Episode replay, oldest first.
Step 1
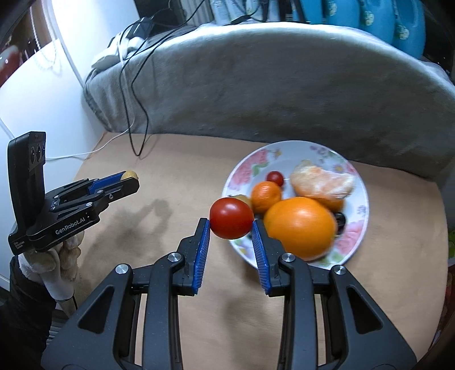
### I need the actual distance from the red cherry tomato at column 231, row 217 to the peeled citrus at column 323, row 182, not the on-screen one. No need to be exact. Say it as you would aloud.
four inches

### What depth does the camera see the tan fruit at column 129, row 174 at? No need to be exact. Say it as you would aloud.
seven inches

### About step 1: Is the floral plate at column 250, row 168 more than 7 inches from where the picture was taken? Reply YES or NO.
YES

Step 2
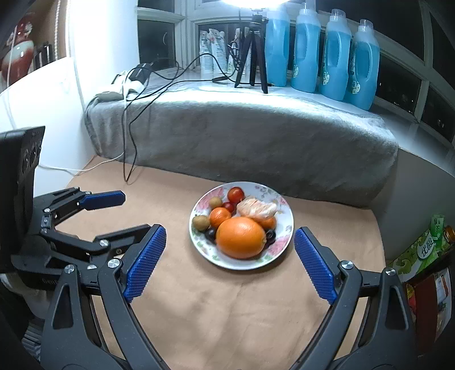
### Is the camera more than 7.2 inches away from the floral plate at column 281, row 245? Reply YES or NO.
YES

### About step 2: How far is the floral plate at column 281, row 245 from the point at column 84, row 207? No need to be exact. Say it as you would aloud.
eleven inches

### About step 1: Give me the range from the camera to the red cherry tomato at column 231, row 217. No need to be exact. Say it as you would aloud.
five inches

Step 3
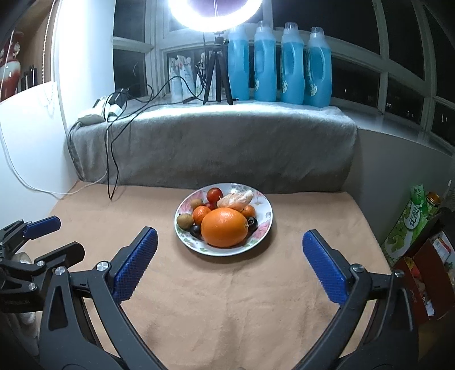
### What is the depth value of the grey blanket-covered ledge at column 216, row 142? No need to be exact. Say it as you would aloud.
fourteen inches

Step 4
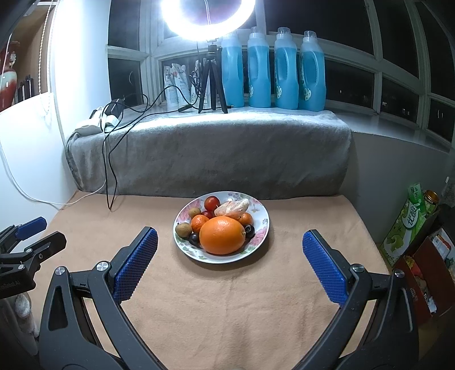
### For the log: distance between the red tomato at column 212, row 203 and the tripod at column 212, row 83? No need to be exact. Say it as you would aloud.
thirteen inches

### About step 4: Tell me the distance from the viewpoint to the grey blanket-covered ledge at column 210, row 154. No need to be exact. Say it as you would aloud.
fourteen inches

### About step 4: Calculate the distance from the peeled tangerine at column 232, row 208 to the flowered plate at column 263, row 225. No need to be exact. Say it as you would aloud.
three inches

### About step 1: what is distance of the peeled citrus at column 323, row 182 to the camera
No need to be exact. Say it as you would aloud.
six inches

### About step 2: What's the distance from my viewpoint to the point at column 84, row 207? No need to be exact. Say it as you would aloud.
six inches

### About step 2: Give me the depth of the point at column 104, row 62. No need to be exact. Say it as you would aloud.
fifteen inches

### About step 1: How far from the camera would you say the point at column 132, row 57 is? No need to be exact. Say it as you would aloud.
nine inches

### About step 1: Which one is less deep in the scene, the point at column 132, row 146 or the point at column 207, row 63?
the point at column 207, row 63

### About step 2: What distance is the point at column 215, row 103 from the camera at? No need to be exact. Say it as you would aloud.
eleven inches

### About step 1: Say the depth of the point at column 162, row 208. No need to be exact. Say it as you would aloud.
ten inches

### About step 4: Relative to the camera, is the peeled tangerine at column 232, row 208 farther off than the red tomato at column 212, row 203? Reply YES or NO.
NO

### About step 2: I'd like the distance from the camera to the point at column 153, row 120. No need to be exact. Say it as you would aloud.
fourteen inches

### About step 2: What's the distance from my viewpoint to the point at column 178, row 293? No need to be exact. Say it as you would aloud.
eight inches

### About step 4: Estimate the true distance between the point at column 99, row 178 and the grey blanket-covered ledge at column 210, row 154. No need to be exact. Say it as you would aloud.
fifteen inches

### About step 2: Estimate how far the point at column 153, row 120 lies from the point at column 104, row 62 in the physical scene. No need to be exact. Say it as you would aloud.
fifteen inches

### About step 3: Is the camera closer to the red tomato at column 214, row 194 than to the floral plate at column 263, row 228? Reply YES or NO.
NO

